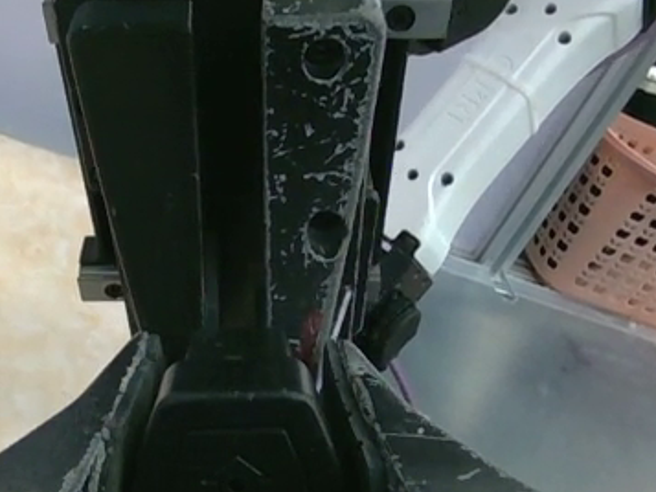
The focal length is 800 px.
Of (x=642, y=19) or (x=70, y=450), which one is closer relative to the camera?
(x=70, y=450)

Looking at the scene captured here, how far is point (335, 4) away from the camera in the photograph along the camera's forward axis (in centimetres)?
13.8

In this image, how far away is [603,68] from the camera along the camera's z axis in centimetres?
76.6

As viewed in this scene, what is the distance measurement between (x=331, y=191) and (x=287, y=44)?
2.8 centimetres

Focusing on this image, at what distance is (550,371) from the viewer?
0.751 m

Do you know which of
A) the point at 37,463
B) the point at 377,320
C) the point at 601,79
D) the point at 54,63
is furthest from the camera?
the point at 601,79

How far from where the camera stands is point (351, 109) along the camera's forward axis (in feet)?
0.470

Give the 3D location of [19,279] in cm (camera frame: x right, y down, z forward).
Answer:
(-21.2, 2.3, 52.6)

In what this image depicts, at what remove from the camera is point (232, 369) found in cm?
10.2

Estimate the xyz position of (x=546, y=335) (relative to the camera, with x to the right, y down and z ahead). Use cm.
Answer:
(21.2, 8.7, 80.3)

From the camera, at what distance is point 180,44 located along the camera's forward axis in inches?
5.38

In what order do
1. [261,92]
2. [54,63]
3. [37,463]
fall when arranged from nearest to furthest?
[37,463], [261,92], [54,63]

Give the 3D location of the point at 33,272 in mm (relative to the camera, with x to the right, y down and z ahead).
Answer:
(-206, 19, 538)

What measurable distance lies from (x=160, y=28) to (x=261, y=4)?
0.059 feet

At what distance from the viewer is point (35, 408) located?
0.444m

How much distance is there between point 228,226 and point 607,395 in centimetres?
67.9

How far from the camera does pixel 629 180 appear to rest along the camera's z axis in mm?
817

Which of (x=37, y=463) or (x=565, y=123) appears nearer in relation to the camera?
(x=37, y=463)

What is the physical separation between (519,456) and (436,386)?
0.081 metres

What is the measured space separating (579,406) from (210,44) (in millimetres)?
648

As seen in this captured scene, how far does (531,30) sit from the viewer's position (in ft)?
1.512

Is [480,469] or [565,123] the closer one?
[480,469]

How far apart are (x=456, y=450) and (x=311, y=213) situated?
64mm
